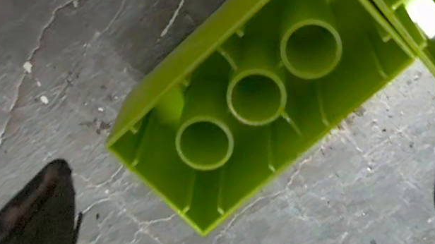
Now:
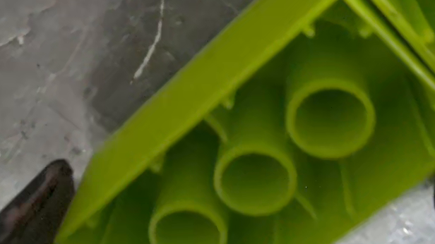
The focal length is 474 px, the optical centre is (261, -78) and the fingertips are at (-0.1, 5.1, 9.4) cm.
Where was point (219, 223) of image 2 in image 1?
[228, 132]
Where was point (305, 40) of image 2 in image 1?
out of view
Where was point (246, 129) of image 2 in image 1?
[249, 60]
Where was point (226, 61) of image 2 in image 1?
[237, 7]
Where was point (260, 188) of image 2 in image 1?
[259, 106]
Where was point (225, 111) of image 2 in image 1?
[237, 39]
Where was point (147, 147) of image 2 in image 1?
[179, 70]
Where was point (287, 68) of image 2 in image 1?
[280, 11]
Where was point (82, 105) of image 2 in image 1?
[118, 58]
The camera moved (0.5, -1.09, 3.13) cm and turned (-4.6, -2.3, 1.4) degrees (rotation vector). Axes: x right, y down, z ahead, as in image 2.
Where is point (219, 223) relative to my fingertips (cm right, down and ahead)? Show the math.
In image 1: (228, 132)
Lens distortion: small
Corrected for the turn = (228, 132) rotated by (4.6, 2.3, -1.4) degrees = (252, 88)
Shift in y = 88 - 223 = -135 px
Pixels from centre = 88 - (-78) = 166 px
Depth = (focal length * move down - pixels from centre * move ahead) / shift = (474 * (-1.09) - 166 * 3.13) / (-135) = (-516.66 - 519.58) / (-135) = -1036.24 / (-135) = 7.7 cm
Right of the camera ~ -0.7 cm
Down from the camera ~ 4.6 cm
From the fingertips = (right, down, depth) - fingertips = (-0.7, 4.6, 7.7) - (-0.1, 5.1, 9.4) = (-0.6, -0.5, -1.7) cm
Between the fingers? maybe
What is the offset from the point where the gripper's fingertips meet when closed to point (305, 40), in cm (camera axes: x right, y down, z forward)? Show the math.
In image 1: out of view, so can't triangulate
Depth by eye ~ 7.5 cm
Right of the camera ~ 0.7 cm
Down from the camera ~ 1.7 cm
From the fingertips = (right, down, depth) - fingertips = (0.7, 1.7, 7.5) - (-0.1, 5.1, 9.4) = (0.8, -3.4, -1.9) cm
Between the fingers? no
